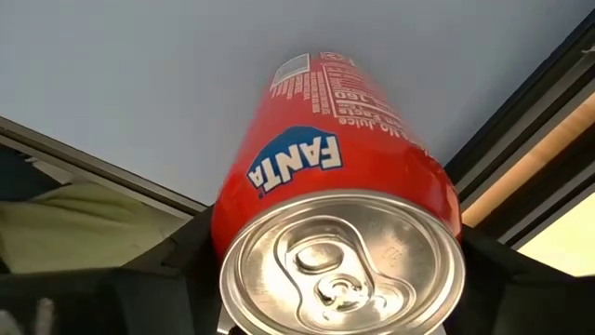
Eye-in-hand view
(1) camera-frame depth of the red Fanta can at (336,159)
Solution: 0.065 m.
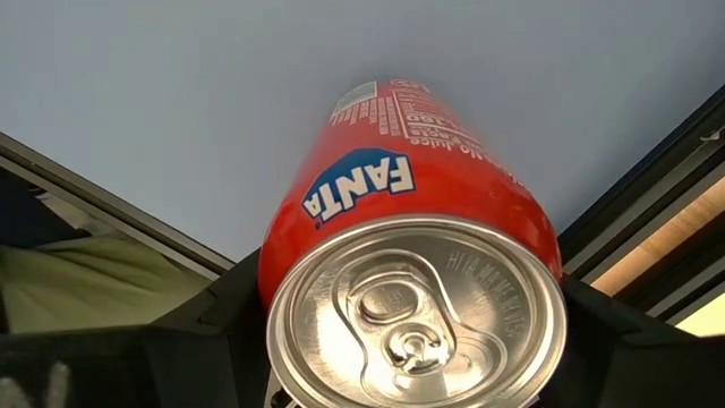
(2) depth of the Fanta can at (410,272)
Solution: 0.065 m.
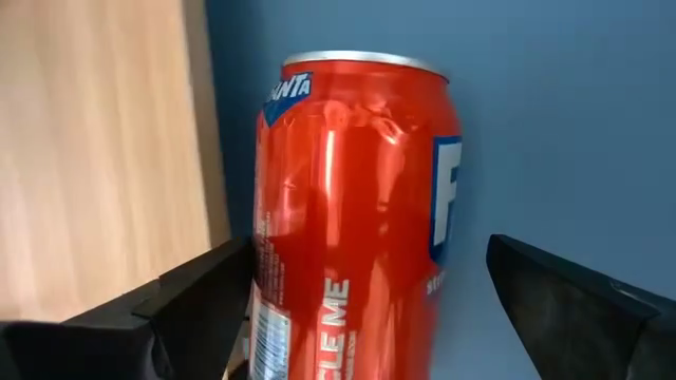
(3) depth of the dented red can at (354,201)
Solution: 0.078 m.
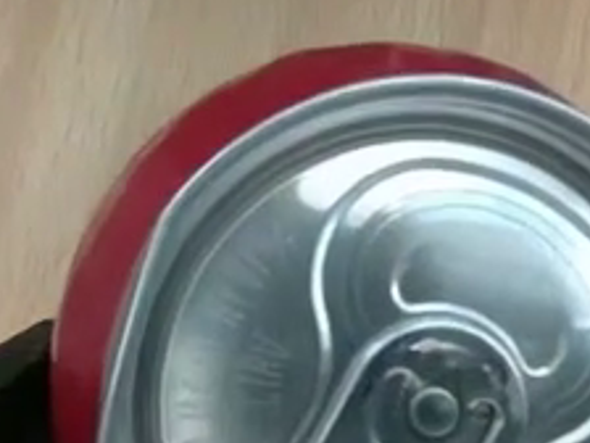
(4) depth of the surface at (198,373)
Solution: 0.075 m.
